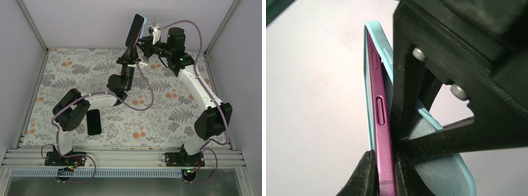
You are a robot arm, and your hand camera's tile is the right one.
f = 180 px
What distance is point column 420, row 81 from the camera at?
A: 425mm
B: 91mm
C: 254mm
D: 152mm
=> B
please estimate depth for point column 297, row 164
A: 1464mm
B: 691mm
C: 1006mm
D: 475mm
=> D
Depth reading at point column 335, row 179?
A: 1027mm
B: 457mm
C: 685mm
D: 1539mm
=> B
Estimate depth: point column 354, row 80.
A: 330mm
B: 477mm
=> B
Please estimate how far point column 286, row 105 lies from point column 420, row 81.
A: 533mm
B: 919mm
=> A
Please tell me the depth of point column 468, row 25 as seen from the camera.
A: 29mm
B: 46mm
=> B
